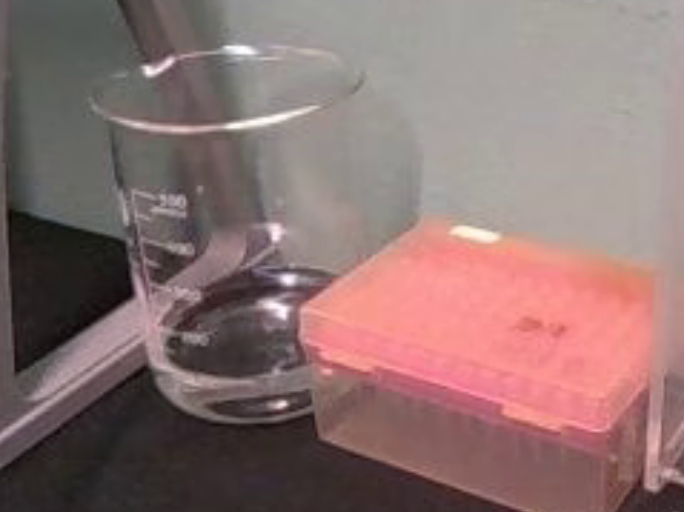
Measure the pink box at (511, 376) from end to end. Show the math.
Actual size ~ 11.6 cm
Edges: (301, 328), (641, 406)
Size in pixels = sqrt((641 - 301)**2 + (406 - 328)**2) = 349 px
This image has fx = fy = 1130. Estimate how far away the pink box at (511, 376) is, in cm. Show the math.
Distance from the camera = focal length * actual size / size in pixels = 1130 * 11.6 / 349 = 37.6 cm
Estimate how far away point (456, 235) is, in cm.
42.1
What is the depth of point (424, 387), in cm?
35.7
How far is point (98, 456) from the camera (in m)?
0.392
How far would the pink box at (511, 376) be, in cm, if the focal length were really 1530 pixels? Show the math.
Distance from the camera = focal length * actual size / size in pixels = 1530 * 11.6 / 349 = 50.9 cm
